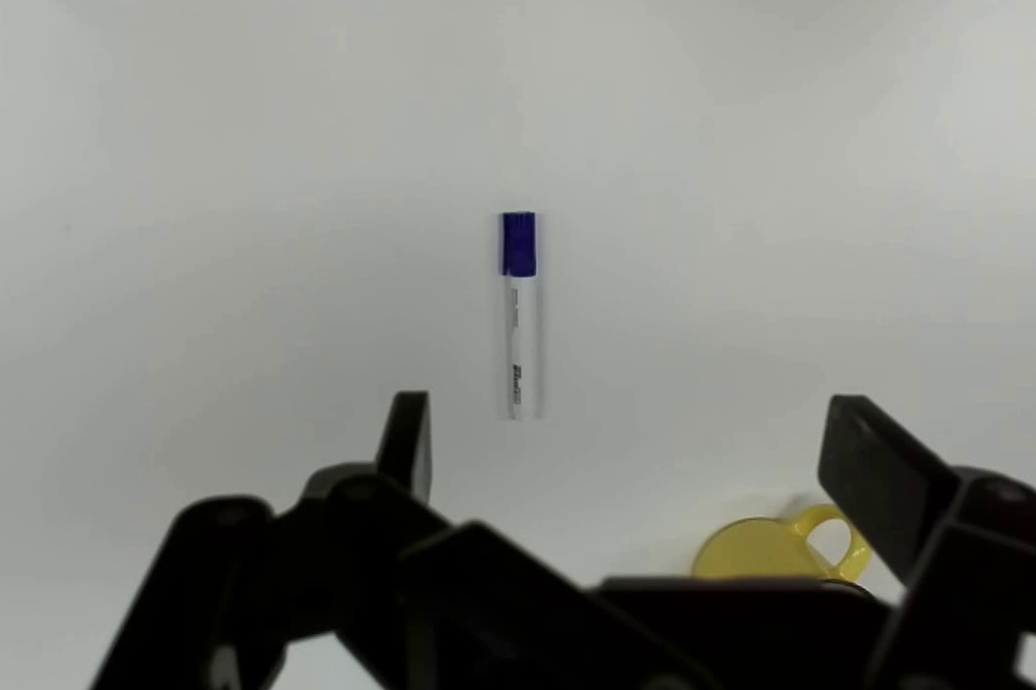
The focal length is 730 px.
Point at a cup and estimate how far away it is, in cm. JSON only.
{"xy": [757, 548], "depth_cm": 49.1}
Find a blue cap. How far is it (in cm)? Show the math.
Position in the image: (518, 222)
Endpoints: (518, 212), (518, 277)
Span in the image = 277 - 212 = 65 px
Actual span ~ 3.8 cm
Distance from the camera = focal length * actual span / span in the image = 730 * 3.8 / 65 = 42.7 cm
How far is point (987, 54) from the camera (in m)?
0.445
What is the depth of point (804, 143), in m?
0.446
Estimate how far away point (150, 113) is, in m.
0.392
